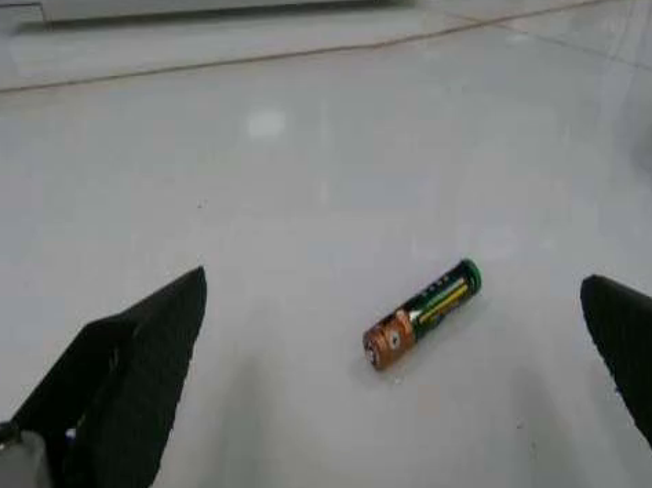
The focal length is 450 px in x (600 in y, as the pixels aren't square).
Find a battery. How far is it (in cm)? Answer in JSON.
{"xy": [422, 314], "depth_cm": 13.3}
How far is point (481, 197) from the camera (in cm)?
18.3
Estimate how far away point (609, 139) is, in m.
0.205
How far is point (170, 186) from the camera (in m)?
0.195
